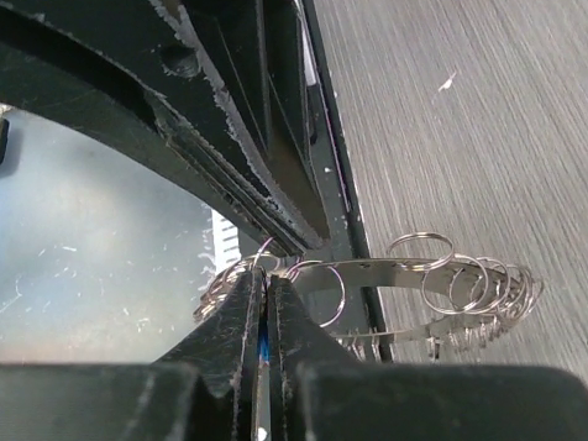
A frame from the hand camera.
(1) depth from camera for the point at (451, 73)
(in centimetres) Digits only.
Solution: 43.7
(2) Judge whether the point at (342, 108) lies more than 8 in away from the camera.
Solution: yes
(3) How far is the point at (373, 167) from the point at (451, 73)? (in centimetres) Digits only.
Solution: 11.0
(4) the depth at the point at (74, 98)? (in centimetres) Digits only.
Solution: 10.8
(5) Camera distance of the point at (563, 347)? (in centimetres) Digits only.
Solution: 32.1
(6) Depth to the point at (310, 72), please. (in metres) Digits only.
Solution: 0.500
